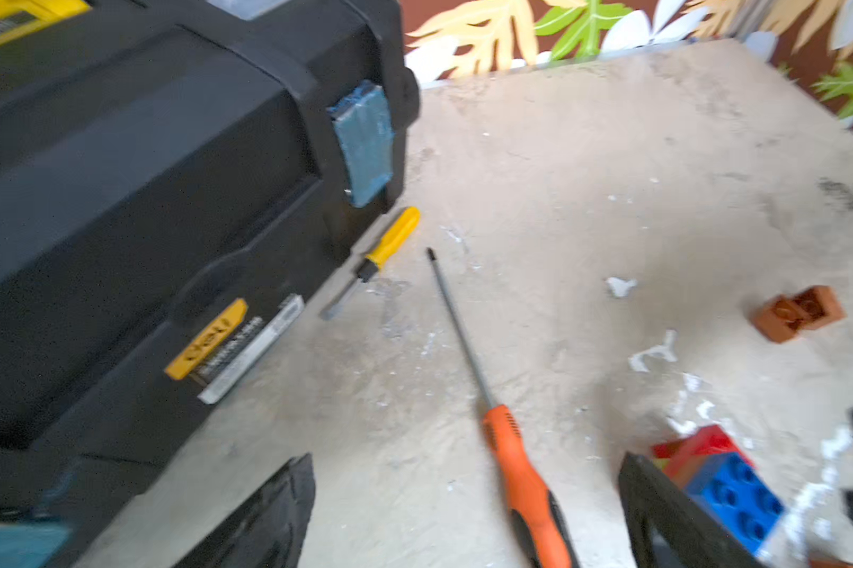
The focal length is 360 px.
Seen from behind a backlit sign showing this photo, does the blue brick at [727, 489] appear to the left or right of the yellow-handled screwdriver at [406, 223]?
left
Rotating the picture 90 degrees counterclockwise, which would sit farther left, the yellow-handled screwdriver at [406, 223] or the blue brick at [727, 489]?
the yellow-handled screwdriver
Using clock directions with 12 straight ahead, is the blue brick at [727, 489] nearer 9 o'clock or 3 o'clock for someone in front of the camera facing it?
9 o'clock
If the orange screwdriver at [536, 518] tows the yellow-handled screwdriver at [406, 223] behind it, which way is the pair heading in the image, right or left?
right
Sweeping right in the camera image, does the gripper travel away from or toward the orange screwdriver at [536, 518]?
toward
